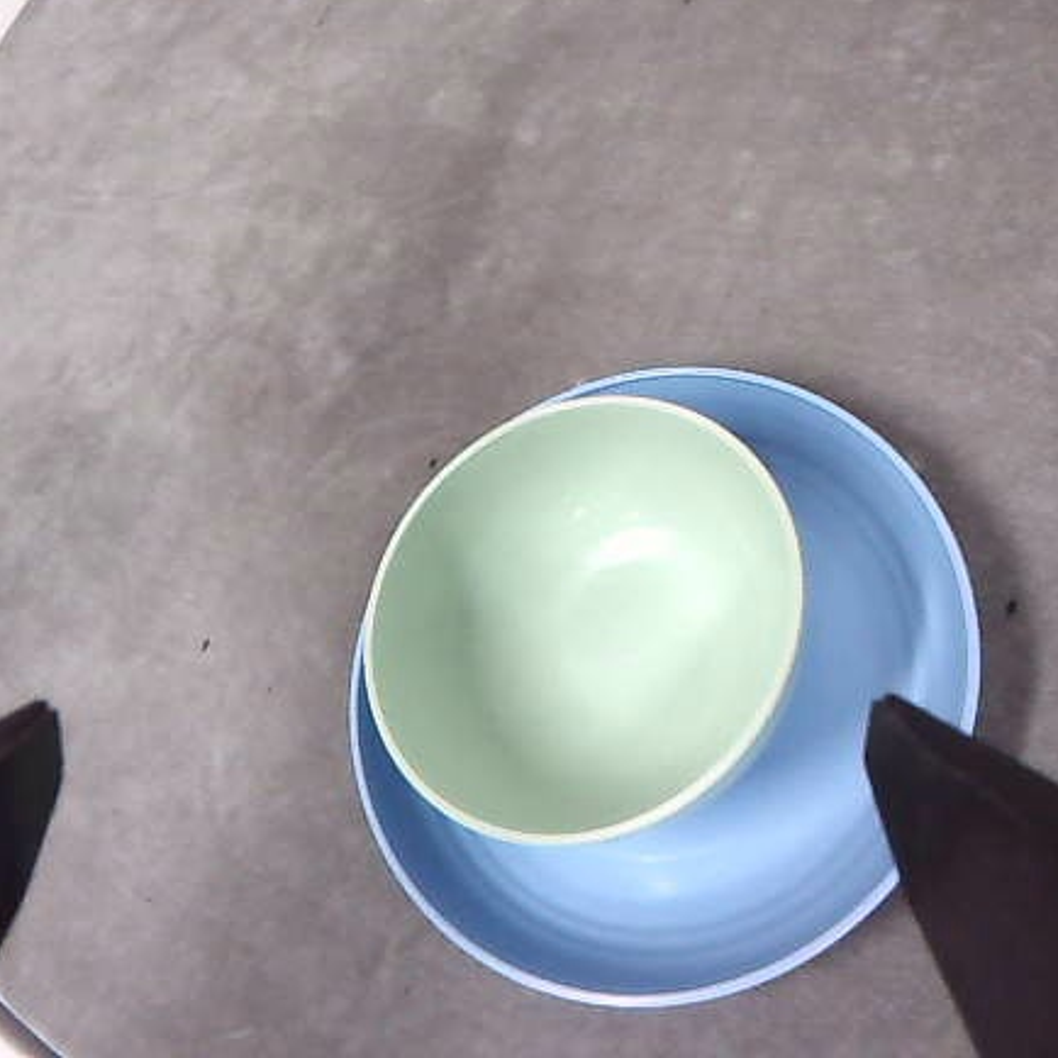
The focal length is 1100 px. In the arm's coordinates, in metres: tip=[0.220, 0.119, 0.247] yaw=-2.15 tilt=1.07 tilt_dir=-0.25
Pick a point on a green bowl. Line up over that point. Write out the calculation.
Green bowl: pixel (581, 632)
Spot straight below the gripper: (905, 1021)
Offset right in the picture ~ -0.075 m
Offset up in the picture ~ 0.118 m
Picture right, in the arm's axes = (cos(yaw), sin(yaw)) = (cos(-2.15), sin(-2.15)) = (-0.547, -0.837)
Picture up, in the arm's axes = (-sin(yaw), cos(yaw)) = (0.837, -0.547)
Move = offset right * picture right + offset up * picture up = -0.075 * (-0.547, -0.837) + 0.118 * (0.837, -0.547) = (0.140, -0.002) m
New position = tip + move = (0.220, 0.119) + (0.140, -0.002) = (0.360, 0.117) m
Length of the move = sqrt(0.140**2 + (-0.002)**2) = 0.140 m
Lined up before the move (within 0.02 m)? 0.140 >= 0.02, so no
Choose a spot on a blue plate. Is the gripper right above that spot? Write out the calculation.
Blue plate: pixel (700, 905)
Spot straight below the gripper: (905, 1021)
Offset right in the picture ~ -0.048 m
Offset up in the picture ~ 0.031 m
Picture right, in the arm's axes = (cos(yaw), sin(yaw)) = (cos(-2.15), sin(-2.15)) = (-0.547, -0.837)
Picture up, in the arm's axes = (-sin(yaw), cos(yaw)) = (0.837, -0.547)
Move = offset right * picture right + offset up * picture up = -0.048 * (-0.547, -0.837) + 0.031 * (0.837, -0.547) = (0.052, 0.023) m
New position = tip + move = (0.220, 0.119) + (0.052, 0.023) = (0.272, 0.142) m
Length of the move = sqrt(0.052**2 + 0.023**2) = 0.057 m
Lined up (within 0.02 m)? 0.057 >= 0.02, so no
